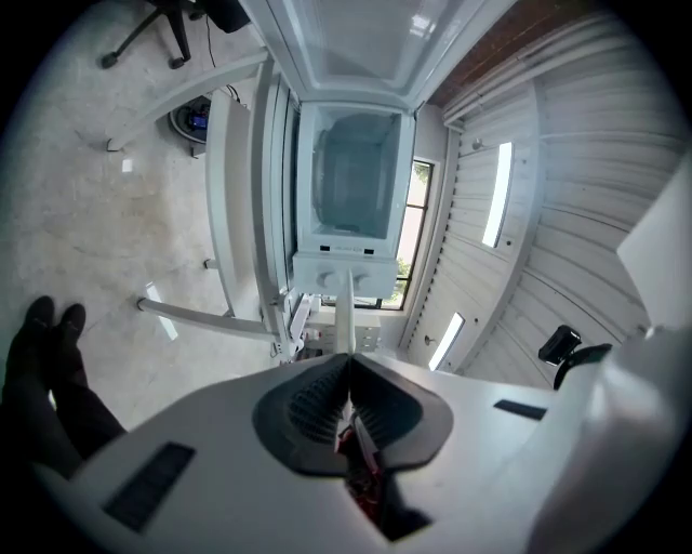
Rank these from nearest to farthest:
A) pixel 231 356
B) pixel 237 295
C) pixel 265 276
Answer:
1. pixel 265 276
2. pixel 237 295
3. pixel 231 356

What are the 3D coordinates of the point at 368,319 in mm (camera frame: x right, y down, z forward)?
(461, 980, 3521)

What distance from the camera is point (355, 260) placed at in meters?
0.336

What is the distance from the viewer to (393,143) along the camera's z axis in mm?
319

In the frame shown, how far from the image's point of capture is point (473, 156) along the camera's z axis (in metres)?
1.881

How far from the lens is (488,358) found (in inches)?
61.25

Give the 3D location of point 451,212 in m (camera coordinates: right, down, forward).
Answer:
(1.928, -1.166, 2.626)

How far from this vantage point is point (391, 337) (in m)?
3.993

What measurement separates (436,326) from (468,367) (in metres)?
1.098

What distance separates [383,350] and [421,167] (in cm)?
432.9

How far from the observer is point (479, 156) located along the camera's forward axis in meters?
1.746

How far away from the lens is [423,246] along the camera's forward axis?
3.094 metres

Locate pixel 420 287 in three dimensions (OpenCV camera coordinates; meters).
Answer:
(1.561, 0.254, 3.333)

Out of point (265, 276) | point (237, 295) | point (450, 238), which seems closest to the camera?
point (265, 276)

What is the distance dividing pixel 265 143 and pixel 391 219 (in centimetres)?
27.4

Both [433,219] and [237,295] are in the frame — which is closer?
[237,295]

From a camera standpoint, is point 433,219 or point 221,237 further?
point 433,219

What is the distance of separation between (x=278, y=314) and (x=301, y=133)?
37.8 cm

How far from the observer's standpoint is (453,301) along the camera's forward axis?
247.6 cm

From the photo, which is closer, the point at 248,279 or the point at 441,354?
the point at 248,279

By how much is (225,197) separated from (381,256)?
421mm

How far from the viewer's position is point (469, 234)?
2.159 meters

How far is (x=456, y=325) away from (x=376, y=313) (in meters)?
2.070
